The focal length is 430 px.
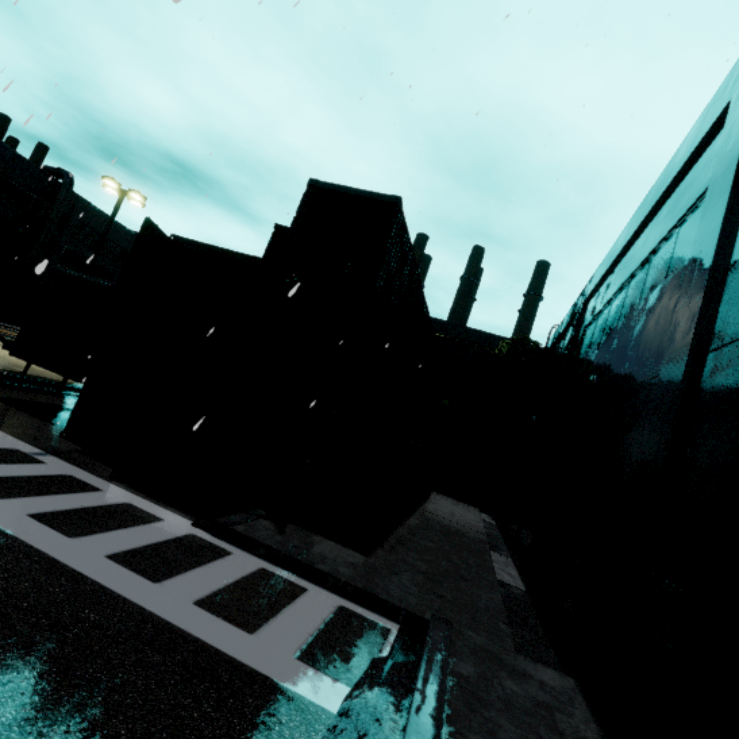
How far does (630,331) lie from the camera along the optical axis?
994 centimetres

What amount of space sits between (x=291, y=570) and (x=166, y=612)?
102 inches

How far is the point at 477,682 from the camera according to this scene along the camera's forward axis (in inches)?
204

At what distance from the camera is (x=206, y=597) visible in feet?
18.0

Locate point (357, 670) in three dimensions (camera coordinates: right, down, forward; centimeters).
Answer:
(-14, 351, 506)

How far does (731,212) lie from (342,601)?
8198 millimetres

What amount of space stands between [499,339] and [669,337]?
2186cm

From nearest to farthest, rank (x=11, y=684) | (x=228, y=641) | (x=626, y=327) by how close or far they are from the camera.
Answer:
1. (x=11, y=684)
2. (x=228, y=641)
3. (x=626, y=327)

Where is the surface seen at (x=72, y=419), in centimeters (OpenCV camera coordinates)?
(-721, 122, 1064)

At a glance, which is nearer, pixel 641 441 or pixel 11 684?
pixel 11 684

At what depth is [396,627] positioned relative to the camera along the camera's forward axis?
6.56 meters

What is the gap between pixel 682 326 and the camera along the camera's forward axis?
642 centimetres

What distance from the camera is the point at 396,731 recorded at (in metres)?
4.07

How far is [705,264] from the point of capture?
629 centimetres

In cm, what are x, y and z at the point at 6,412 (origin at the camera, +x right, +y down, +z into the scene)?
(-910, 109, 1102)

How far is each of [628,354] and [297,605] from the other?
839 cm

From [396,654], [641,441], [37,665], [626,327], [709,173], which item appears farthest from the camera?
[626,327]

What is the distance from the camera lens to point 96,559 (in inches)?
216

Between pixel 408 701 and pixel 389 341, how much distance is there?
8.62m

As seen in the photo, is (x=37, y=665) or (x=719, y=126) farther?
(x=719, y=126)

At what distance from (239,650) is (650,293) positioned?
412 inches

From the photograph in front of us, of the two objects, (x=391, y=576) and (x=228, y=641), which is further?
(x=391, y=576)

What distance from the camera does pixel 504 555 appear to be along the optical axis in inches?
580
